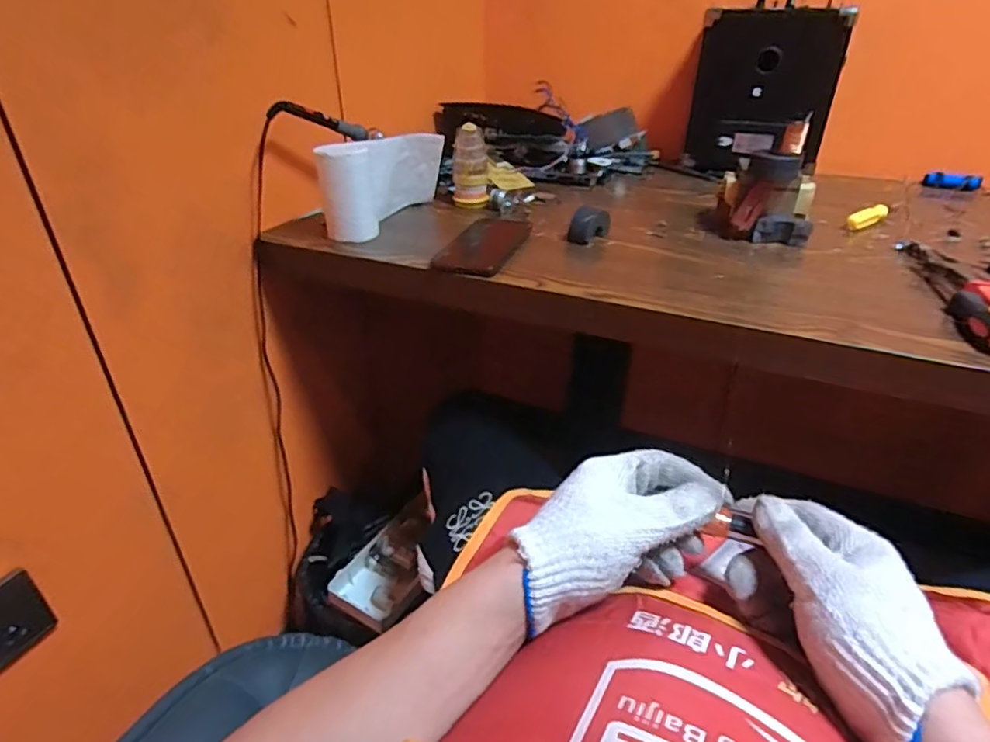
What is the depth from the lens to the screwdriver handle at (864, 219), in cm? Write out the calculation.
Opposite edges: (845, 226), (889, 208)
Actual span parallel to the image plane ≈ 6.2 cm
Span in pixels = sqrt((889 - 845)^2 + (226 - 208)^2) = 48 px
Focal length ≈ 570 px
Depth = focal length * actual span / span in pixels = 570 * 6.2 / 48 = 73.6 cm
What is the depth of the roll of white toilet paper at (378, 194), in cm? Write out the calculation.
Opposite edges: (313, 154), (442, 154)
Actual span parallel to the image plane ≈ 16.4 cm
Span in pixels = 442 - 313 = 129 px
Depth = focal length * actual span / span in pixels = 570 * 16.4 / 129 = 72.5 cm
